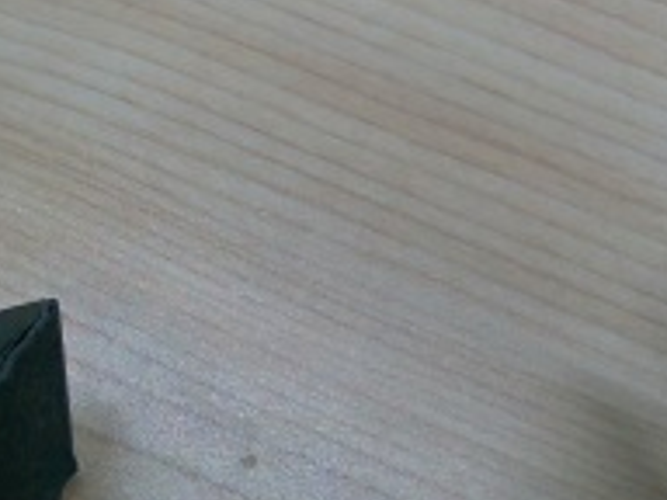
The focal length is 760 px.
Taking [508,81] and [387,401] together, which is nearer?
[387,401]

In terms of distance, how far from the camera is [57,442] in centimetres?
8.4

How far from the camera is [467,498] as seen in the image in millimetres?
102

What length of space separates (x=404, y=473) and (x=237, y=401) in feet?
0.084

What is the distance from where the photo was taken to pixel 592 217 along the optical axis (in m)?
0.126

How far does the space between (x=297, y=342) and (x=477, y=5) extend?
0.255ft

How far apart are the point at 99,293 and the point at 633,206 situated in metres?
0.088

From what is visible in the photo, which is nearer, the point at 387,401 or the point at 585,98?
the point at 387,401

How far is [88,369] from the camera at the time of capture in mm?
108

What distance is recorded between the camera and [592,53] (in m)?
0.143

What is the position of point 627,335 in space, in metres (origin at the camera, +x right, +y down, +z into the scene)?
(0.045, 0.013, 0.116)

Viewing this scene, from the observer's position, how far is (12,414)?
0.240 ft

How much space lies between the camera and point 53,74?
13.3 cm

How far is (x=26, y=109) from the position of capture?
0.129m

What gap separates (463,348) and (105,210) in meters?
0.060

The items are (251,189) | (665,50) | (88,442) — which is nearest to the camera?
(88,442)

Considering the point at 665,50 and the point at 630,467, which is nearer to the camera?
the point at 630,467

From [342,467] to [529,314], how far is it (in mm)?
38

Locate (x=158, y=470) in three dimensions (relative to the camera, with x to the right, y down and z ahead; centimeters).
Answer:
(-2.4, 3.0, 10.2)

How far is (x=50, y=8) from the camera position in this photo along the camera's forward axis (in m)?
0.141

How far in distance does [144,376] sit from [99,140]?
4.3 centimetres

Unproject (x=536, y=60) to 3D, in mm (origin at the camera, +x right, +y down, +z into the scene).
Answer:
(37, -35, 142)

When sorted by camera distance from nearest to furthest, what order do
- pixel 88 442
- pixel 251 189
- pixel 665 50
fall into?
pixel 88 442 → pixel 251 189 → pixel 665 50
